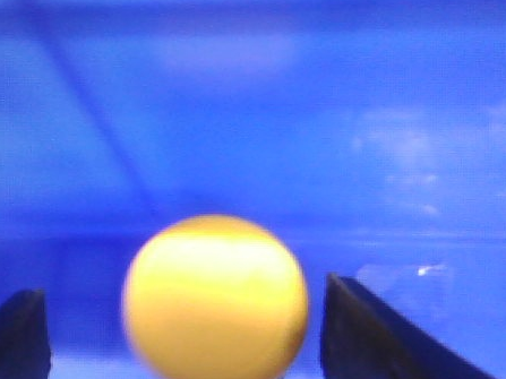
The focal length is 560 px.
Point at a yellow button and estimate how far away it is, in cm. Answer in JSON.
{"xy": [215, 298], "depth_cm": 11.9}
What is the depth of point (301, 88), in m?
0.106
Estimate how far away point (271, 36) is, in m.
0.092
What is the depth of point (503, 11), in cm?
8.4
